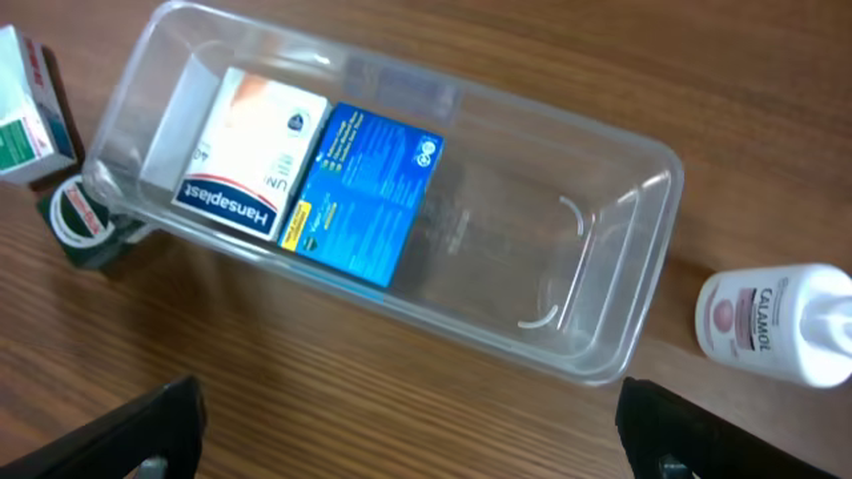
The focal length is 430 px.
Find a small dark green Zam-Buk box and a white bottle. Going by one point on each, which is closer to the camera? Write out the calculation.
Small dark green Zam-Buk box: at (99, 234), depth ≈ 31.6 cm
White bottle: at (774, 312), depth ≈ 22.4 cm
Comparison: 22.4 < 31.6
Answer: white bottle
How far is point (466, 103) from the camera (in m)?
0.262
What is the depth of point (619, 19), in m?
0.341
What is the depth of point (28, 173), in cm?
33.7
